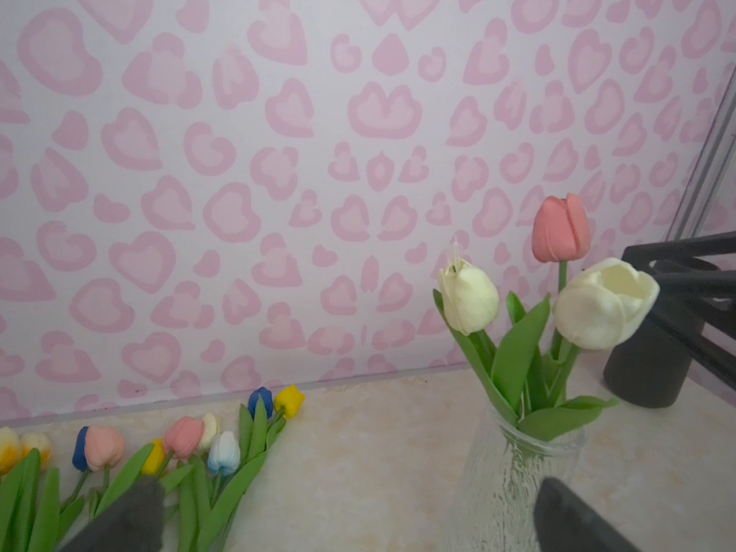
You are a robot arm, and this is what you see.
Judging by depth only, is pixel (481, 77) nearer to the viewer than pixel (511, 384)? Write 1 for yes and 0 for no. 0
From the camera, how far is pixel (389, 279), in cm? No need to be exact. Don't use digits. Sixty centimetres.
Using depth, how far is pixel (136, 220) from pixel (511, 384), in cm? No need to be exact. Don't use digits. Forty-three centimetres.
